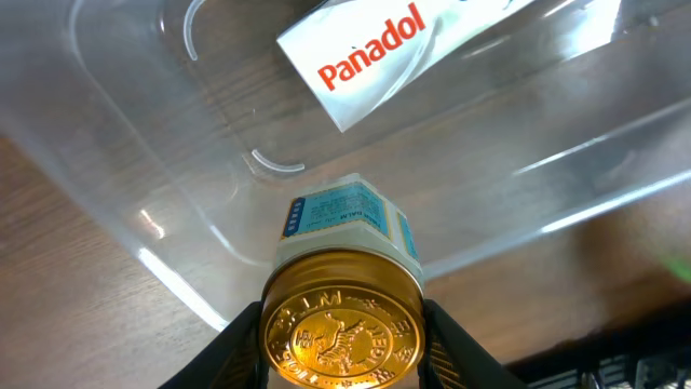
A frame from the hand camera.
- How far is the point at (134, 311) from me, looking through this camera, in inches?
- 10.3 inches
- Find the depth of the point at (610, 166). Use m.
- 0.236 meters
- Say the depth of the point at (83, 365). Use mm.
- 287 millimeters
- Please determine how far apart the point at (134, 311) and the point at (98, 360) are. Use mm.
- 71 millimeters
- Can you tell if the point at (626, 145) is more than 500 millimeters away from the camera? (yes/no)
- No
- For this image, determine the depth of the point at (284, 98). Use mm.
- 189 millimeters
